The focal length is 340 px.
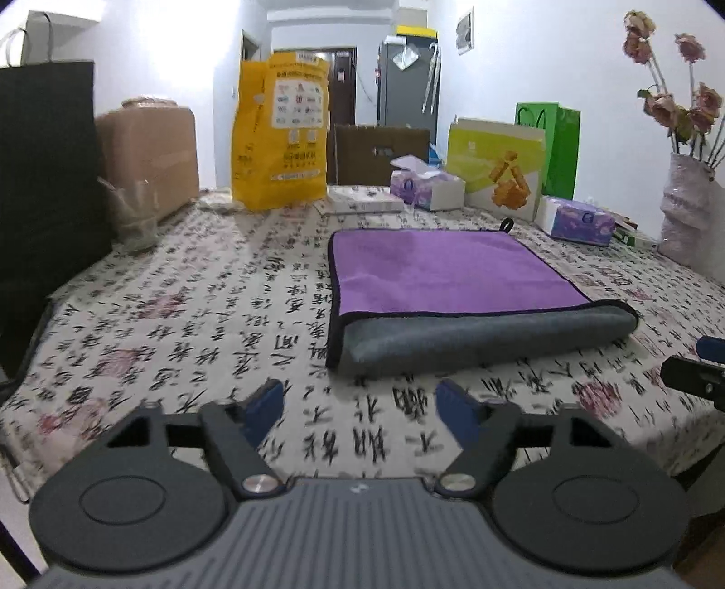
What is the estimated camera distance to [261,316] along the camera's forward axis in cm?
28.3

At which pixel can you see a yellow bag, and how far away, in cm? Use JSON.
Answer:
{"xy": [279, 132], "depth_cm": 52.8}

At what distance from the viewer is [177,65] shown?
2016 mm

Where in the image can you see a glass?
(134, 213)

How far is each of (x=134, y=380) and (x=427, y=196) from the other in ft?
1.831

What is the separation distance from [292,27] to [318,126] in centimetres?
457.1

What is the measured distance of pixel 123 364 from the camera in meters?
0.214

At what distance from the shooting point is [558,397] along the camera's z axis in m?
0.199

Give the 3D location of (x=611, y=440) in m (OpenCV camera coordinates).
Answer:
(0.067, 0.037, 0.066)

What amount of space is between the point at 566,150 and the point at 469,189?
0.815 feet

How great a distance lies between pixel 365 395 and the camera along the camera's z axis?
0.206 metres

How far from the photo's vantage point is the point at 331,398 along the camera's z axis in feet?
0.667

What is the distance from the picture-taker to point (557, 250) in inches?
18.48

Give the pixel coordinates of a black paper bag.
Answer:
(45, 181)

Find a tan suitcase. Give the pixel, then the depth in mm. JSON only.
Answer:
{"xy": [150, 154], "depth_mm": 459}

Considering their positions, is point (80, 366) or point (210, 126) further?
point (210, 126)

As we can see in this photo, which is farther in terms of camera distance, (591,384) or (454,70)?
(454,70)

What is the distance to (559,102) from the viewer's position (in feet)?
3.355

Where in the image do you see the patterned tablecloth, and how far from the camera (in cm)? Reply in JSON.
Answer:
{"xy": [181, 326], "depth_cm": 26.4}

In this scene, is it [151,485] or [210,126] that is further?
[210,126]

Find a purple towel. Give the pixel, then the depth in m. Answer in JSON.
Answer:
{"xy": [449, 272], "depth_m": 0.361}

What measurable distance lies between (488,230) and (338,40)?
4.682m

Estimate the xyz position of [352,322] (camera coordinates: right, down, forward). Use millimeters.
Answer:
(-6, 15, 248)
